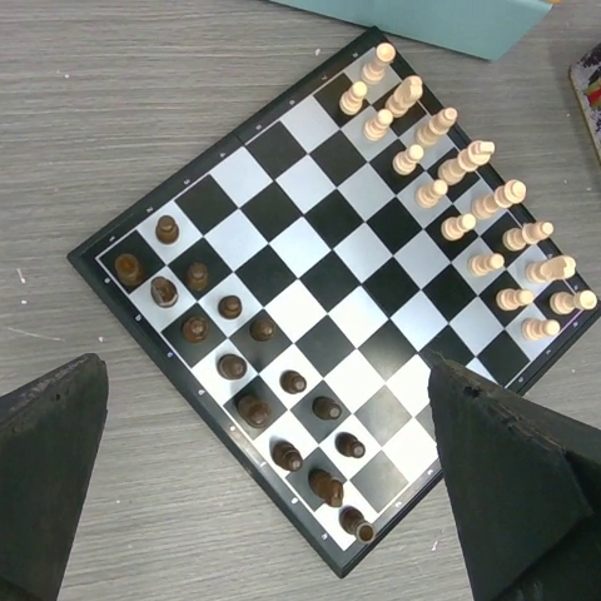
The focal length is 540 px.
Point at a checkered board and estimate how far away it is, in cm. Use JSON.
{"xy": [309, 232], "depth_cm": 37.8}
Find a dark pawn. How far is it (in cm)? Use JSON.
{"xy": [288, 460], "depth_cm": 32.1}
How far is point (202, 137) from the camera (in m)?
0.39
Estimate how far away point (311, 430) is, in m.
0.36
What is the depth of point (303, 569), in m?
0.37
